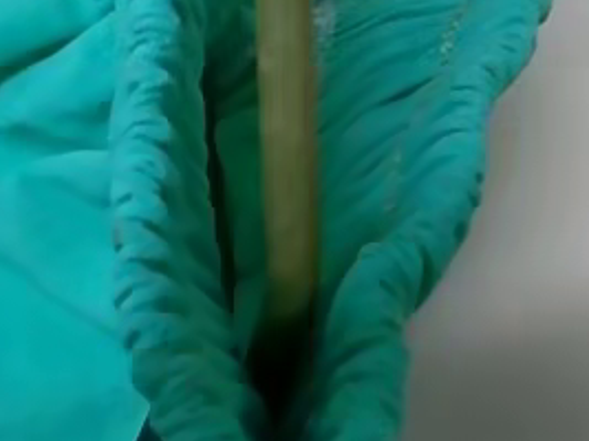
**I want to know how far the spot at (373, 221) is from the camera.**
I'd say 7.7 cm.

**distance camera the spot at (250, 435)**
Roughly 6.3 cm from the viewpoint.

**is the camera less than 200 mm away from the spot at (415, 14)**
yes

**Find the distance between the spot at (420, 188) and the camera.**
Looks like 7.7 cm.

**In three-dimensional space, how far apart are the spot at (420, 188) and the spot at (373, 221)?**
It comes to 0.5 cm.

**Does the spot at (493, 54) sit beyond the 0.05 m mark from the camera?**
yes

